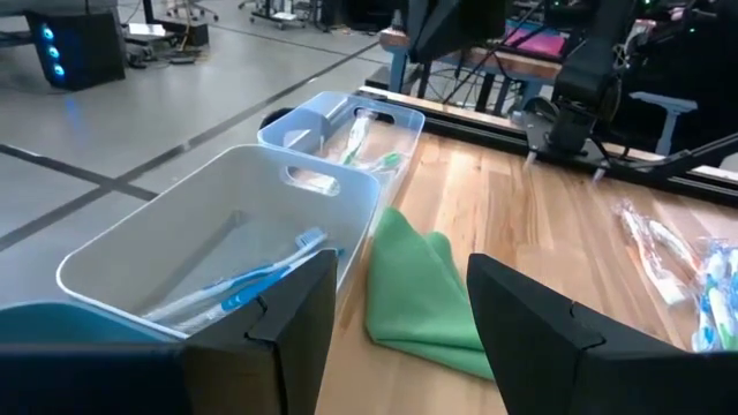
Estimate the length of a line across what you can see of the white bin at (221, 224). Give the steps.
Physical span ≈ 21.8 cm
Edge pixels: (61, 287), (378, 189)
Span in the image = √((378 − 61)² + (287 − 189)²) = 332 px
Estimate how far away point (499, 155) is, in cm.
61.5
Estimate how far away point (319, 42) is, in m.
5.308
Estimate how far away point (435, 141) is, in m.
0.623
